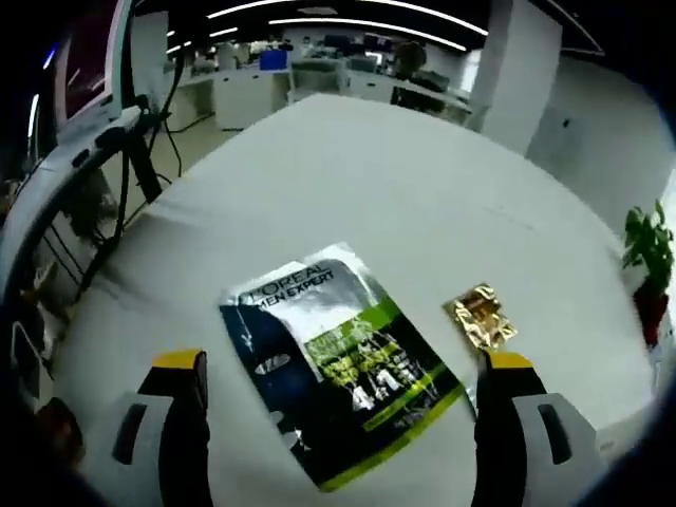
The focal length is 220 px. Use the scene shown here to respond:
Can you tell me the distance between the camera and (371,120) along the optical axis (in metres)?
0.487

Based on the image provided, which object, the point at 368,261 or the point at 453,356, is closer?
the point at 453,356

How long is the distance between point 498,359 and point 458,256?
15.3 centimetres

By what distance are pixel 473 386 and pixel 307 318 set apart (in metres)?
0.138

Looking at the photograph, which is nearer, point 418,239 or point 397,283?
point 397,283

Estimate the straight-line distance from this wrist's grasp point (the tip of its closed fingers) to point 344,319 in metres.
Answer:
0.030

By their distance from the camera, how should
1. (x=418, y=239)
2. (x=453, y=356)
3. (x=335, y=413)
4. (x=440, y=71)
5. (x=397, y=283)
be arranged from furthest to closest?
(x=440, y=71), (x=418, y=239), (x=397, y=283), (x=453, y=356), (x=335, y=413)

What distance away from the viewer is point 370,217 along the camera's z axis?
0.766 ft

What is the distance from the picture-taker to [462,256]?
0.214 m

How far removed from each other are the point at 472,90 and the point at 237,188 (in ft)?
10.584

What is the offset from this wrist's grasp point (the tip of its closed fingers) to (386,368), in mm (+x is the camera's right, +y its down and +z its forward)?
(31, 27, 9)

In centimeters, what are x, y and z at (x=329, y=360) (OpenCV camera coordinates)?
(-0.9, 7.0, 13.3)

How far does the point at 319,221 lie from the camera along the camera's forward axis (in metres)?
0.219

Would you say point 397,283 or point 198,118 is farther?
point 198,118

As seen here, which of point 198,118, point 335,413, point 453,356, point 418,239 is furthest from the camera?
point 198,118

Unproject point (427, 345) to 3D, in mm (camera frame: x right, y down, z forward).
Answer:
(61, 68, 145)

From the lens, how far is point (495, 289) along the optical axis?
0.189 m

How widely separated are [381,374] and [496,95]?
2.836 m

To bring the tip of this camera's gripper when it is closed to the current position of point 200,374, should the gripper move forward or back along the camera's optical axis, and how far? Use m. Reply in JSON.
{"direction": "back", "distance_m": 0.053}

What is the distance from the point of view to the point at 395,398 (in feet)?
0.392

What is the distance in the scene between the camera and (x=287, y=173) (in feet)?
0.892

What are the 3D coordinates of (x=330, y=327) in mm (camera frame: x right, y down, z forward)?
(-9, 52, 148)

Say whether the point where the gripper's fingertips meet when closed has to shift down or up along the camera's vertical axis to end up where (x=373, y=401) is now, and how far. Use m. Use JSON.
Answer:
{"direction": "down", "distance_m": 0.044}

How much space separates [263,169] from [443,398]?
1.042 ft

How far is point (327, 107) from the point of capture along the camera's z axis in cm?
54.1

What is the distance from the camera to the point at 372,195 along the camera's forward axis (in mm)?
260

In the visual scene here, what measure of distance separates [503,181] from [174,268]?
1.922 ft
